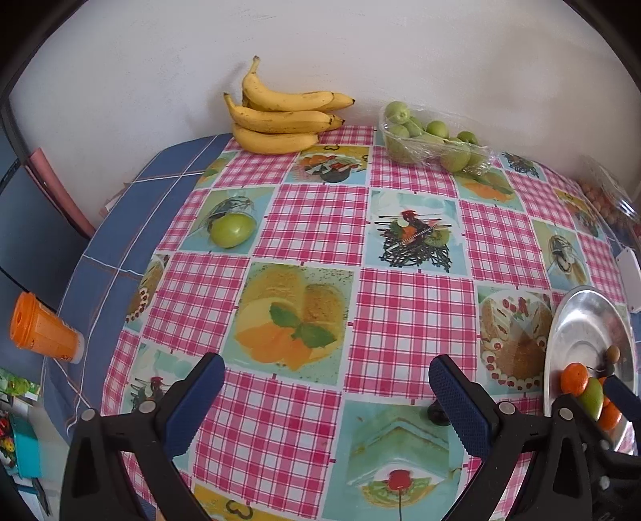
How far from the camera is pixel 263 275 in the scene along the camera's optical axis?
0.252 m

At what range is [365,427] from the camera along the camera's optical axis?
0.565ft

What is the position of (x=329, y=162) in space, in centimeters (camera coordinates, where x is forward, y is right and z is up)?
(33.7, 0.7, 17.9)

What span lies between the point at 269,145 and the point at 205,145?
0.212 metres

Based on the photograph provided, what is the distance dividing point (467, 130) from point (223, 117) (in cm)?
49.4

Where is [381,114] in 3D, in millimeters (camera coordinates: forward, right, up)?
(313, 88, 263)

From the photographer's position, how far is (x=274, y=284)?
24.6 centimetres

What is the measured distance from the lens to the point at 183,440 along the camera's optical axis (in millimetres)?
63

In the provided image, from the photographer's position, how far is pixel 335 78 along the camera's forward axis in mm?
322

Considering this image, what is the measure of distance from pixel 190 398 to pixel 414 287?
0.685 feet

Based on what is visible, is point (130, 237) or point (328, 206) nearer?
point (328, 206)

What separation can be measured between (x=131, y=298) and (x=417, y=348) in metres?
0.352

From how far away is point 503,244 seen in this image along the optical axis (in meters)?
0.241

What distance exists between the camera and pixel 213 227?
0.828 feet

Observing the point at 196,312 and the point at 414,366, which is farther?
the point at 196,312

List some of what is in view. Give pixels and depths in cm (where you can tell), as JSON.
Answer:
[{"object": "orange bottle", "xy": [43, 328]}, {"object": "loose green fruit", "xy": [232, 229], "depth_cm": 25.5}]

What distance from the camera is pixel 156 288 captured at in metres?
0.262

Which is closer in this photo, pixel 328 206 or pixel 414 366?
pixel 414 366
